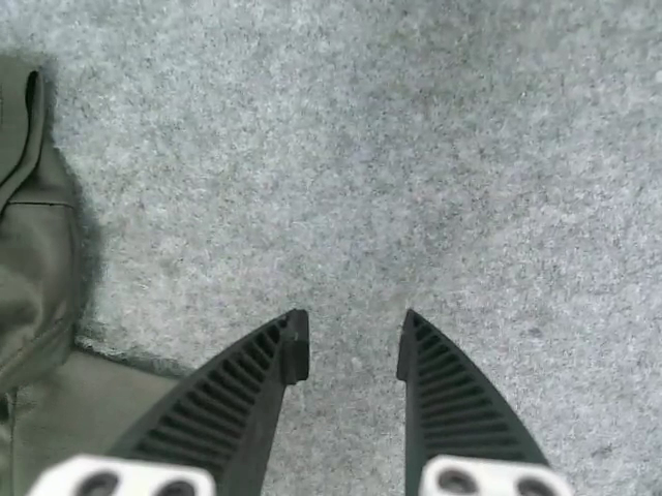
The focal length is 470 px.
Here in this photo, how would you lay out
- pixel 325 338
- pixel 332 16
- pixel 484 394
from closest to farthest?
pixel 484 394 → pixel 332 16 → pixel 325 338

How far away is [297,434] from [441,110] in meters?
0.176

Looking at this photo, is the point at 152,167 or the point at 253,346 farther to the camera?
the point at 152,167

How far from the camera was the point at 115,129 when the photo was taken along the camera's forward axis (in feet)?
0.689

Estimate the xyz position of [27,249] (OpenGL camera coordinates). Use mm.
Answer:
(-146, 0, -217)

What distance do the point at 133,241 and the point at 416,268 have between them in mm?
135

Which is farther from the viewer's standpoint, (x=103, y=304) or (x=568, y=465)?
(x=568, y=465)

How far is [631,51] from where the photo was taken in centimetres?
21.4

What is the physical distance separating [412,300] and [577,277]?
0.083 m

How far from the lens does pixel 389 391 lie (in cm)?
23.9

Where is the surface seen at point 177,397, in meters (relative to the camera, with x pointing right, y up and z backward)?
(-0.032, -0.029, -0.092)

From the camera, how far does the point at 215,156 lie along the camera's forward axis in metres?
0.214

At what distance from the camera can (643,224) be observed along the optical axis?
0.752ft

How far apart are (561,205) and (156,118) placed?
0.634 feet

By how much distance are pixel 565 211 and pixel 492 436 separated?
0.170m

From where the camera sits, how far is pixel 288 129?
214 millimetres

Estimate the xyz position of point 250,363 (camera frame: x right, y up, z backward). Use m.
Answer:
(-0.021, -0.027, -0.108)

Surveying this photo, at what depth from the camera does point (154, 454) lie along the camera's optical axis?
79 millimetres

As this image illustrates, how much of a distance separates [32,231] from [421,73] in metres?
0.193

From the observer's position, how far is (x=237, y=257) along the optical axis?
0.223 metres

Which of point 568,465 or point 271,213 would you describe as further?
point 568,465

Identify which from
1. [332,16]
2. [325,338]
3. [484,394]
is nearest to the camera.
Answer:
[484,394]

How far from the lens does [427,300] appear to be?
0.231 metres
